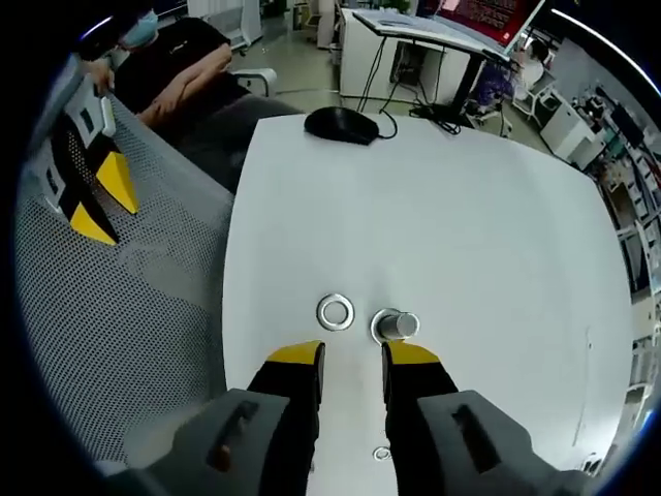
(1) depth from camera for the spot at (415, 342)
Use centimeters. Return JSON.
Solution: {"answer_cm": 19}
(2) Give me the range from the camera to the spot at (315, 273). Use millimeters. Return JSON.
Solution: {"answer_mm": 218}
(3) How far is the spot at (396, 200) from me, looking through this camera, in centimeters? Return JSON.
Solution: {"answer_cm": 26}
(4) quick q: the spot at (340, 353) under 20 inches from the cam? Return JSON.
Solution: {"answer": true}
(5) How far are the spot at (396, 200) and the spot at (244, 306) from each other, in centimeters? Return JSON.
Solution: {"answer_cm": 21}
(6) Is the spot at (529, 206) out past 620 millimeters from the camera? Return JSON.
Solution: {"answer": false}
